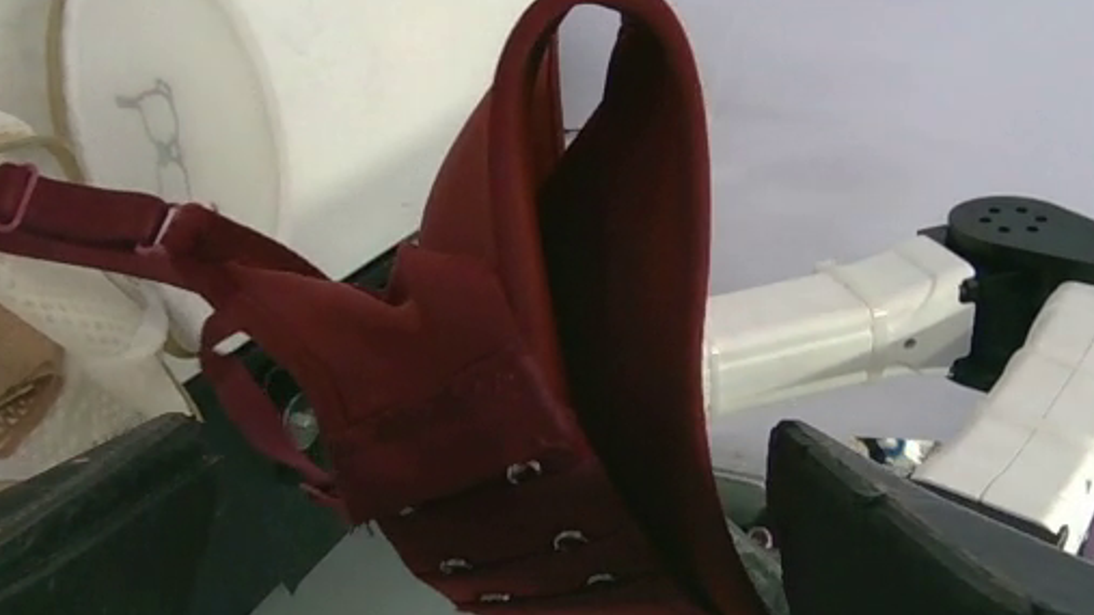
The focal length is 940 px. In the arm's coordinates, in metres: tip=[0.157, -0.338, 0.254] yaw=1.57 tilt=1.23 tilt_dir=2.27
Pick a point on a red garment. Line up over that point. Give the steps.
Red garment: at (499, 380)
Going straight down, the gripper lands at: (485, 434)
Error right in the image ≈ -0.014 m
Error up in the image ≈ 0.014 m
Image right, in the arm's axes = (cos(yaw), sin(yaw)) = (cos(1.57), sin(1.57)) = (0.001, 1.000)
Image up, in the arm's axes = (-sin(yaw), cos(yaw)) = (-1.000, 0.001)
Move = error right × image right + error up × image up = -0.014 × (0.001, 1.000) + 0.014 × (-1.000, 0.001) = (-0.014, -0.014) m
Goal = tip + move = (0.157, -0.338) + (-0.014, -0.014) = (0.143, -0.352) m
Distance to move = √((-0.014)² + (-0.014)²) = 0.01980 m
Already lined up (within 0.02 m)? 0.01980 < 0.02, so yes
